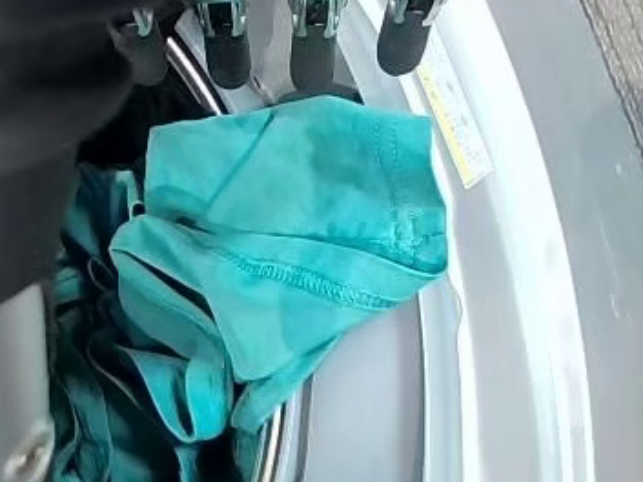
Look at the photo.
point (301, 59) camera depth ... 0.187 m
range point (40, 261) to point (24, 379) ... 0.020 m
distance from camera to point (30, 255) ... 0.062 m
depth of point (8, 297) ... 0.063 m
